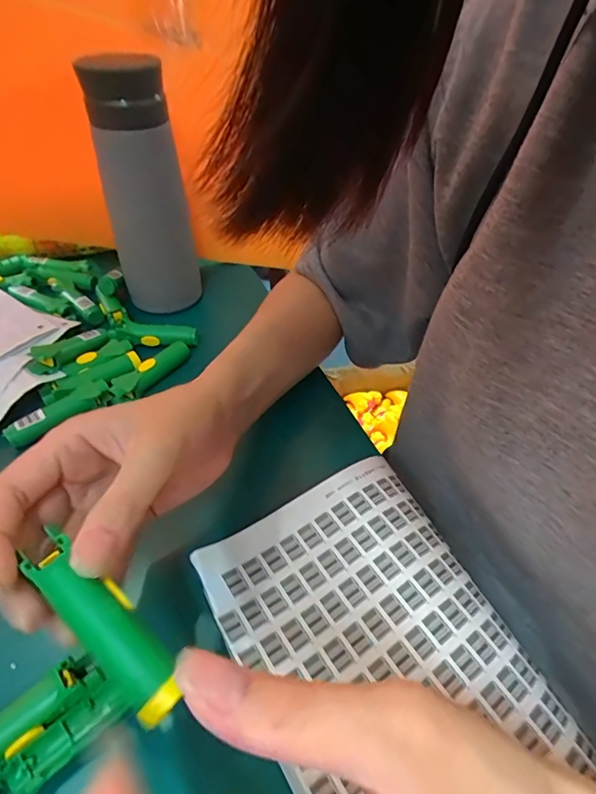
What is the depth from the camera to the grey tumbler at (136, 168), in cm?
39.8
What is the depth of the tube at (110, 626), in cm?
16.3
